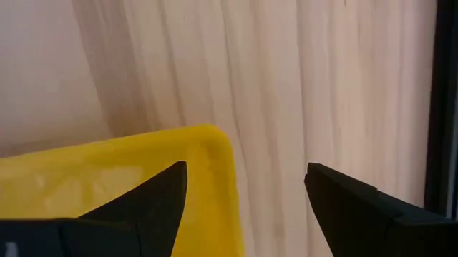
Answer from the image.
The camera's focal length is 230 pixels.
**How far does the hand need to go straight ahead to be even with the yellow basket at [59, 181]?
A) 1.0 inches B) 1.7 inches**
A

**Is the yellow basket leftwards compared to the claw?
A) No B) Yes**
B

